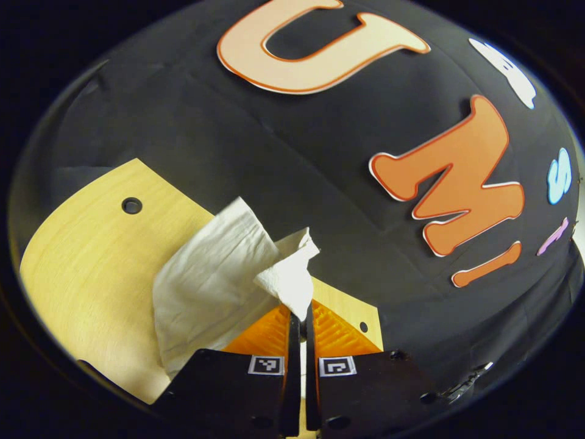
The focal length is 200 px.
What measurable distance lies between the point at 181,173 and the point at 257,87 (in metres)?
0.347

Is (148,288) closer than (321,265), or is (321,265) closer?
(148,288)

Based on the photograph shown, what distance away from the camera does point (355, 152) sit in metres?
0.317

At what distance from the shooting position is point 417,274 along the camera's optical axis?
52.3cm

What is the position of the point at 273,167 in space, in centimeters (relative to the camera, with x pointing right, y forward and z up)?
(-3.9, 38.9, 12.1)

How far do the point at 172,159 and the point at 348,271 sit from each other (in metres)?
0.657

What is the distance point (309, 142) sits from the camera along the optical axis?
32.8cm

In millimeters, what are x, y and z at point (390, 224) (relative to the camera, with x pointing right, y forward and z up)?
(226, 408, -11)

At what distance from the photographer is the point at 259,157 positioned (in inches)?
14.94

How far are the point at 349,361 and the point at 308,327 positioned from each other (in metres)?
0.041

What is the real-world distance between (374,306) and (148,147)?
1.143 meters

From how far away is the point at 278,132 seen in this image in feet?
1.078

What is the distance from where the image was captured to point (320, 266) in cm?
61.6

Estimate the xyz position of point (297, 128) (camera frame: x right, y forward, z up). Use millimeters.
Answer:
(8, 313, 184)

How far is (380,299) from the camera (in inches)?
28.33

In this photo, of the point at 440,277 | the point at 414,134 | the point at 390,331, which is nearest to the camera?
the point at 414,134

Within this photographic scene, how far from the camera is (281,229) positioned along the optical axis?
52.6cm

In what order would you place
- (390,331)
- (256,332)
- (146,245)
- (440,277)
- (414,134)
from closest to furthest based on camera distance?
1. (256,332)
2. (414,134)
3. (146,245)
4. (440,277)
5. (390,331)

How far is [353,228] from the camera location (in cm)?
45.1

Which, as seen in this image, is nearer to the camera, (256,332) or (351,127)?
(256,332)

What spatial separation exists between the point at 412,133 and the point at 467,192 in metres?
0.195

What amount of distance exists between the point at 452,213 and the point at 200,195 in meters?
0.656

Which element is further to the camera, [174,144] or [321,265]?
[321,265]
